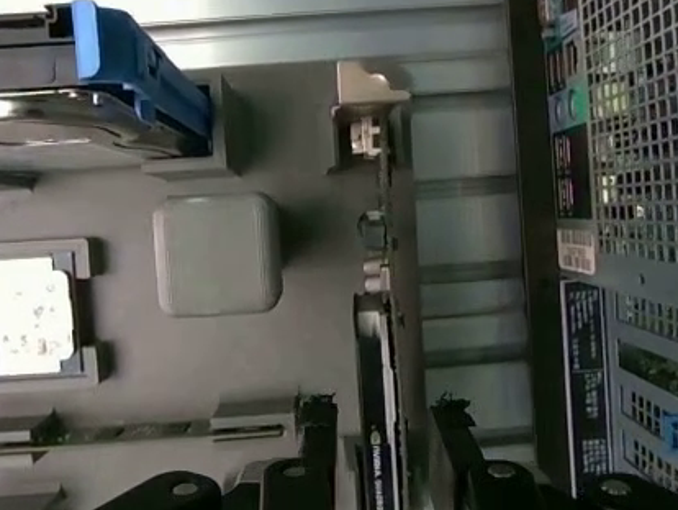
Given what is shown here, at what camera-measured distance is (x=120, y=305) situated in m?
0.29

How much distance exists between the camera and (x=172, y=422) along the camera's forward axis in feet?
0.95

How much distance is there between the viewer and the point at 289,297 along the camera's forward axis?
0.29 meters

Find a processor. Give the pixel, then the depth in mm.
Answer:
(23, 323), 275 mm

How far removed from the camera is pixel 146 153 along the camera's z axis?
229mm

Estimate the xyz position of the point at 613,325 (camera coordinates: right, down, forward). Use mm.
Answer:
(119, 31, 279)

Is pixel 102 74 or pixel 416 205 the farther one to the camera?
pixel 416 205

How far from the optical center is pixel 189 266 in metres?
0.15

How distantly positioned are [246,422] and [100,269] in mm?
94

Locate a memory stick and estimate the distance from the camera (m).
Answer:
(120, 432), 0.281 m

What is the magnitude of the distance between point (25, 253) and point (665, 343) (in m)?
0.26

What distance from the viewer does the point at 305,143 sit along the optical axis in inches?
11.34

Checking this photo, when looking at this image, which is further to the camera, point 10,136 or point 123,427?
point 123,427

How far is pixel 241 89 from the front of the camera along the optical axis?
28.8cm

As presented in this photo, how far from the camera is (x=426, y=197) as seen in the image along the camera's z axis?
29.5cm

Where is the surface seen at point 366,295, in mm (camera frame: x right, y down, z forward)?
(9, 14, 225)

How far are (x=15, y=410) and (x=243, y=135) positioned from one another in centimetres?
15.9

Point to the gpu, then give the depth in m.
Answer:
(382, 407), 0.220 m

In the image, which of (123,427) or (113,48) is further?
(123,427)

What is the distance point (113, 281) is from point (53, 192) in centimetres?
4.8
